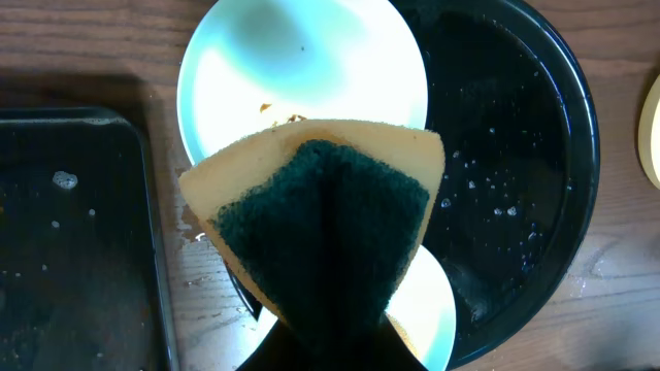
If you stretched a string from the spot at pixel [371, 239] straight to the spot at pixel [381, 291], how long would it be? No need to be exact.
~0.01 m

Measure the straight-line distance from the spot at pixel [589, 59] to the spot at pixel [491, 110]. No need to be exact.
~0.12 m

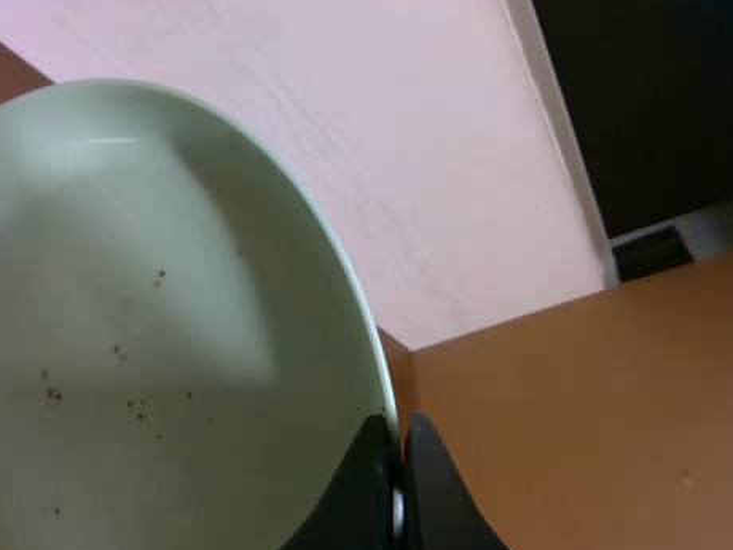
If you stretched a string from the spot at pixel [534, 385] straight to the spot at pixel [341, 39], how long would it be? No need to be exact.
~0.57 m

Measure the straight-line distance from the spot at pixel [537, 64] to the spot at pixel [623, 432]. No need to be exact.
~0.48 m

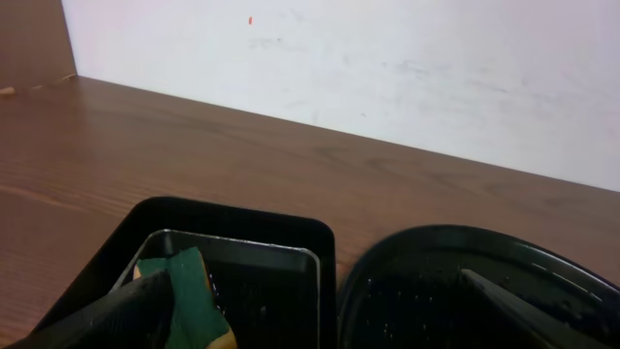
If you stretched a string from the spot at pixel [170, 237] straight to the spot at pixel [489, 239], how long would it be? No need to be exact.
~0.35 m

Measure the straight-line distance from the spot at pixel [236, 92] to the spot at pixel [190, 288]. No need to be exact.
~0.45 m

